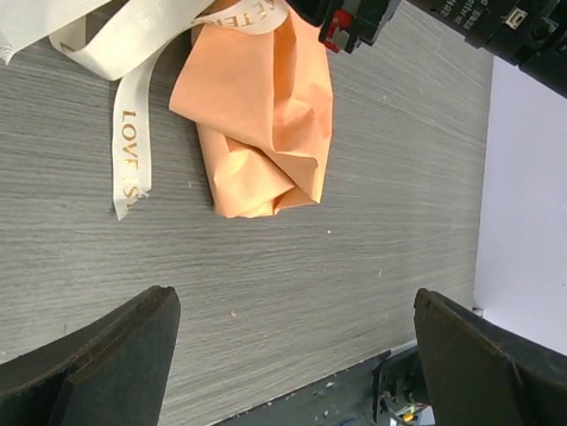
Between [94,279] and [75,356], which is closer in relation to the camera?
[75,356]

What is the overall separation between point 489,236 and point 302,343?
0.548 metres

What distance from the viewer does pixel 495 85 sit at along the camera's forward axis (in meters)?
0.819

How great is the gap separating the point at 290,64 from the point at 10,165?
160mm

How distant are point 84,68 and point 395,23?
1.198 feet

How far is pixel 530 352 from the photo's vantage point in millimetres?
86

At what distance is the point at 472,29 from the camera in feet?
0.559

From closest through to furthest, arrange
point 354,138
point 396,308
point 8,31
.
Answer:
point 8,31 → point 354,138 → point 396,308

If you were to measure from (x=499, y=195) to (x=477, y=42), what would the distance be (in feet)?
2.336

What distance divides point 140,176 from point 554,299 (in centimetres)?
74.2

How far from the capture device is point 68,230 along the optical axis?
0.252 m

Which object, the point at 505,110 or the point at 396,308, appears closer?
the point at 396,308

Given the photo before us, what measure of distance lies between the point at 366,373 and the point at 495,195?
468 millimetres

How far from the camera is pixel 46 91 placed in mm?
240

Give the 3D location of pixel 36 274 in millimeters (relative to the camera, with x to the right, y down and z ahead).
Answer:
(-125, 31, 240)

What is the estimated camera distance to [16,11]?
0.746ft

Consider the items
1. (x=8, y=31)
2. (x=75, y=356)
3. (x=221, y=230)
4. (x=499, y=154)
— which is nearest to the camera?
(x=75, y=356)

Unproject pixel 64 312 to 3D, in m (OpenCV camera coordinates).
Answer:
(-0.117, 0.053, 0.252)

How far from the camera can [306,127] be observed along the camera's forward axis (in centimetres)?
28.3

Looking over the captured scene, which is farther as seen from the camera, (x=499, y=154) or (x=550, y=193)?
(x=499, y=154)

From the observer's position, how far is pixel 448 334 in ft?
0.361

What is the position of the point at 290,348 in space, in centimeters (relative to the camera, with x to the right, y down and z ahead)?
(0.7, 11.9, 40.5)

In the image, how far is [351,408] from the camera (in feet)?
1.609
